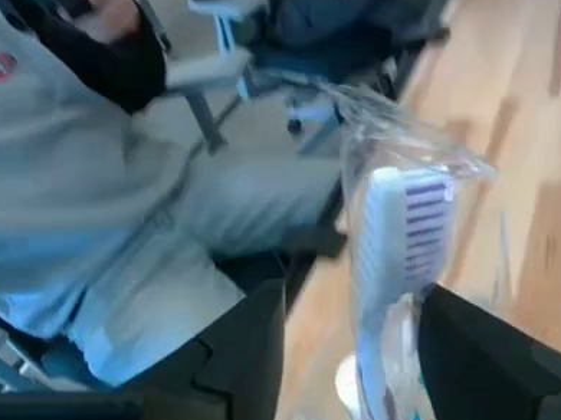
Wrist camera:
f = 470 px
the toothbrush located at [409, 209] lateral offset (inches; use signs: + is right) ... 0.4
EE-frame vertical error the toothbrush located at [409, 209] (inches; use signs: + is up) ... 1.0
